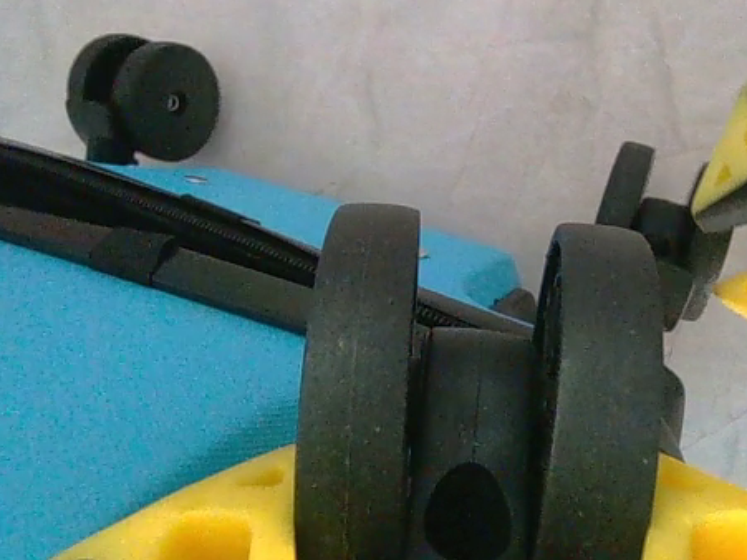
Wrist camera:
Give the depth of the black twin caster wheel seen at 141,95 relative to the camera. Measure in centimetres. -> Approximately 29.4 centimetres.
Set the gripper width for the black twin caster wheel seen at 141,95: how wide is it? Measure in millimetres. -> Approximately 69 millimetres.
